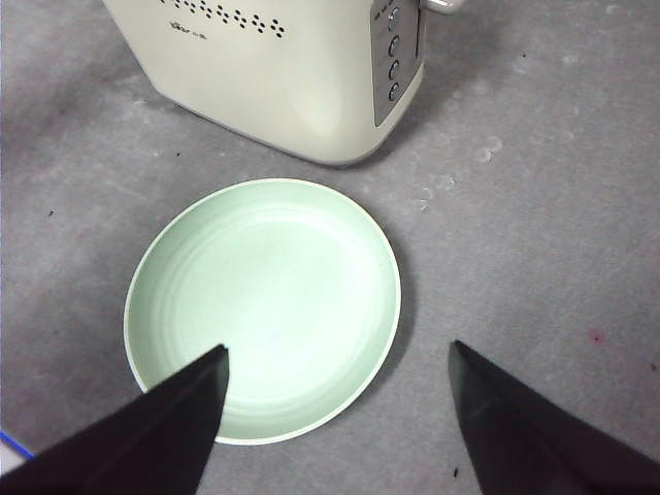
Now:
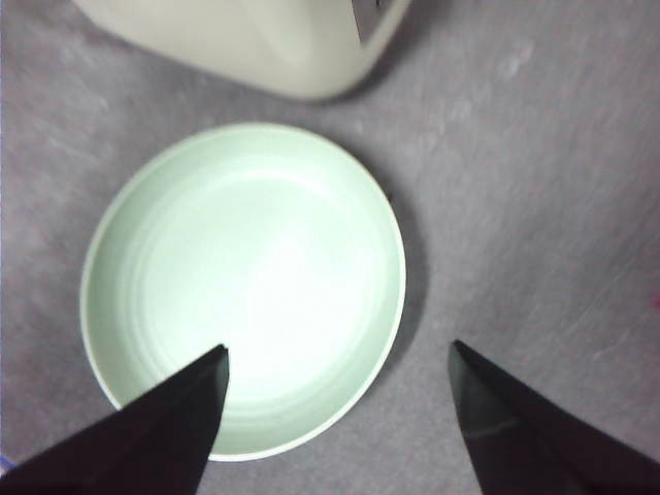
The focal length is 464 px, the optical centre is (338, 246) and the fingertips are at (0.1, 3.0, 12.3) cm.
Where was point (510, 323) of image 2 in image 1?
[482, 348]
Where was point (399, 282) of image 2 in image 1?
[395, 307]
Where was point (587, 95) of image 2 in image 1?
[542, 180]
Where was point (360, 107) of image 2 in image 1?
[367, 175]
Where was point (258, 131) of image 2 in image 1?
[286, 183]
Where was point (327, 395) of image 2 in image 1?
[328, 398]
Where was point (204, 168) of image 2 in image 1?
[239, 209]
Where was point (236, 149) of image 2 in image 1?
[267, 195]
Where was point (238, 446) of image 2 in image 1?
[250, 434]
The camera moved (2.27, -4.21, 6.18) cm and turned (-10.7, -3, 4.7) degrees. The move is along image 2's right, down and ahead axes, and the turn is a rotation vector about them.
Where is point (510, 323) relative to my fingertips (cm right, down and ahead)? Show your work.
In image 1: (482, 348)
Lens distortion: small
Without the rotation = (482, 348) rotated by (10.7, 3, -4.7) degrees = (510, 248)
Shift in y = 248 - 323 = -75 px
Pixels from centre = 248 - 246 = 2 px
Depth = (focal length * move down - pixels from centre * move ahead) / shift = (464 * (-4.21) - 2 * 6.18) / (-75) = (-1953.44 - 12.36) / (-75) = -1965.8 / (-75) = 26.2 cm
Right of the camera = (x - centre x) * depth / focal length = (510 - 338) * 26.2 / 464 = 9.7 cm
Down from the camera = (y - centre y) * depth / focal length = (323 - 246) * 26.2 / 464 = 4.3 cm
From the fingertips = (right, down, depth) - fingertips = (9.7, 4.3, 26.2) - (0.1, 3.0, 12.3) = (9.6, 1.3, 13.9) cm
Is that point where the fingertips would close? no
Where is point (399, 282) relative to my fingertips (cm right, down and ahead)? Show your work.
In image 1: (395, 307)
Lens distortion: small
Without the rotation = (395, 307) rotated by (10.7, 3, -4.7) degrees = (421, 214)
Shift in y = 214 - 282 = -68 px
Pixels from centre = 214 - 246 = -32 px
Depth = (focal length * move down - pixels from centre * move ahead) / shift = (464 * (-4.21) - (-32) * 6.18) / (-68) = (-1953.44 - (-197.76)) / (-68) = -1755.68 / (-68) = 25.8 cm
Right of the camera = (x - centre x) * depth / focal length = (399 - 338) * 25.8 / 464 = 3.4 cm
Down from the camera = (y - centre y) * depth / focal length = (282 - 246) * 25.8 / 464 = 2.0 cm
From the fingertips = (right, down, depth) - fingertips = (3.4, 2.0, 25.8) - (0.1, 3.0, 12.3) = (3.3, -1.0, 13.5) cm
Is that point where the fingertips would close? no
